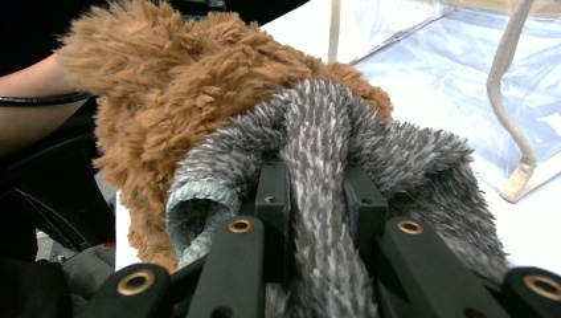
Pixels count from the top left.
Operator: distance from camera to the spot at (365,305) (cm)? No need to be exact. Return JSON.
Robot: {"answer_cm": 6}
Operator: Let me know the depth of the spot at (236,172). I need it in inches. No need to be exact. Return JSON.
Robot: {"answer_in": 4}
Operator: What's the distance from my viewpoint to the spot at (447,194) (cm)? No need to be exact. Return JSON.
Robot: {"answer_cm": 10}
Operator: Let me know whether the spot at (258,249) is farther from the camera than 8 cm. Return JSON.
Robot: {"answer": false}
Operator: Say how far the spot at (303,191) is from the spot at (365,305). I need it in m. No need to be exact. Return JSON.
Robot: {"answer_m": 0.03}
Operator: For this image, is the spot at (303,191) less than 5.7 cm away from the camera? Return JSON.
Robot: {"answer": false}
